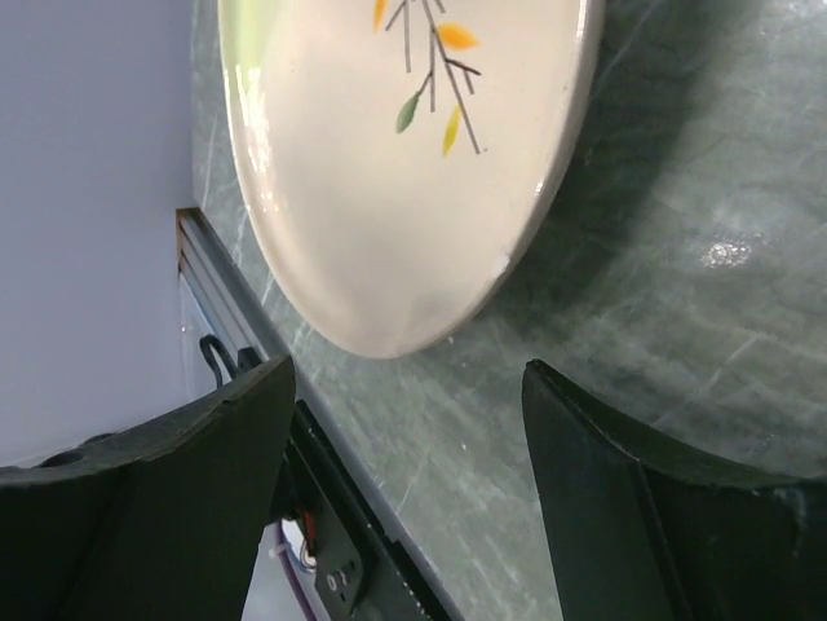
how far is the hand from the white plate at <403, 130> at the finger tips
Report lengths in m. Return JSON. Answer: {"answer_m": 0.071}
